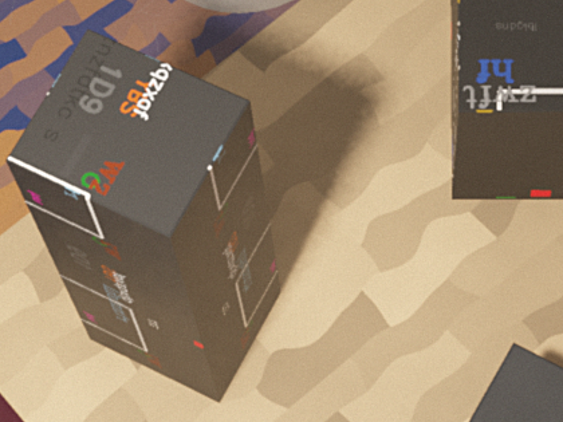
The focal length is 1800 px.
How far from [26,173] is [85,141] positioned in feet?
0.084

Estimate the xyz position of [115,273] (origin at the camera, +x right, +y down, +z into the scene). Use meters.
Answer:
(-0.068, 0.026, 0.737)

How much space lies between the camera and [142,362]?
2.787 feet

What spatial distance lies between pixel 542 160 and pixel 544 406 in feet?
0.398

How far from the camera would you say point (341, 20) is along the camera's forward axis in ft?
3.030

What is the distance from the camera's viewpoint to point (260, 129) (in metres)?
0.902

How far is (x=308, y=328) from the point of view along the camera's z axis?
2.816 ft

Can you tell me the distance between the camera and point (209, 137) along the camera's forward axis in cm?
67.2

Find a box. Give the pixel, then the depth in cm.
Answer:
(152, 211), 66.1 cm

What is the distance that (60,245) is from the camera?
29.15 inches

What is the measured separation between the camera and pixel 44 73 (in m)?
0.923

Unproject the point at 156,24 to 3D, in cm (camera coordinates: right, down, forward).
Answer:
(-6.5, -9.6, 93.0)

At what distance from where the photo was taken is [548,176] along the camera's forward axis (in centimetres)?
85.2
